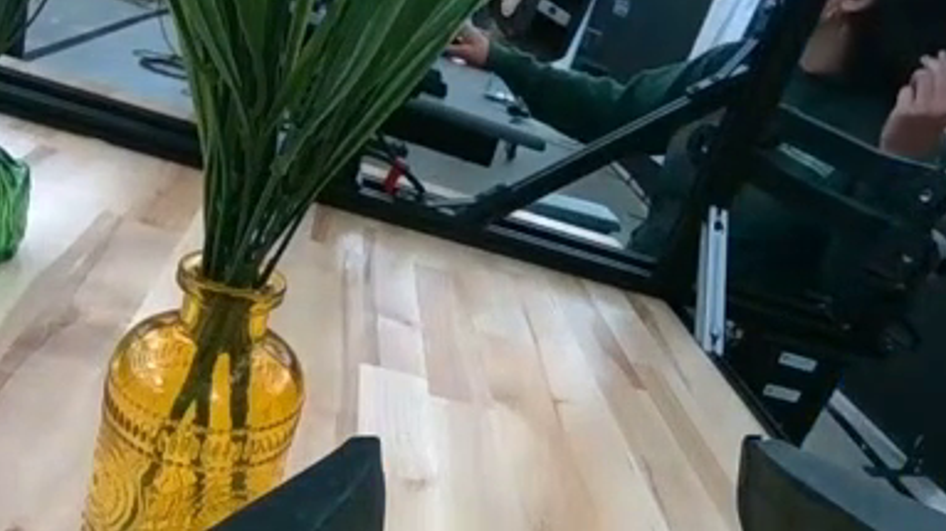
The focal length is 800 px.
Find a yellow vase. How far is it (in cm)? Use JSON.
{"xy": [201, 413], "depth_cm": 24.7}
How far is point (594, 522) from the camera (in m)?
0.429
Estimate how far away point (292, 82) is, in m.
0.200
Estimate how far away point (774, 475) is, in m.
0.095
